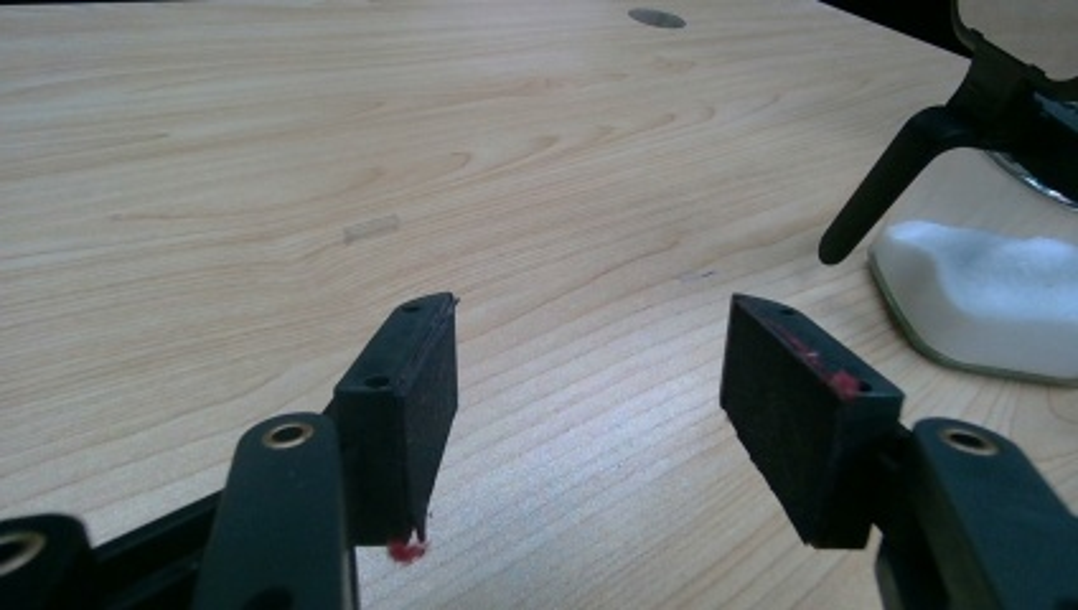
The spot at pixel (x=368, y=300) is 0 mm above the table.
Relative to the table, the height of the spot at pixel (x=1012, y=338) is 21 mm.
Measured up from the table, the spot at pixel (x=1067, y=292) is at 36 mm.
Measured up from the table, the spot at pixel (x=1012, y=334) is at 22 mm.
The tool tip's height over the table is 50 mm.
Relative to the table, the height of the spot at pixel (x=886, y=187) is 50 mm.
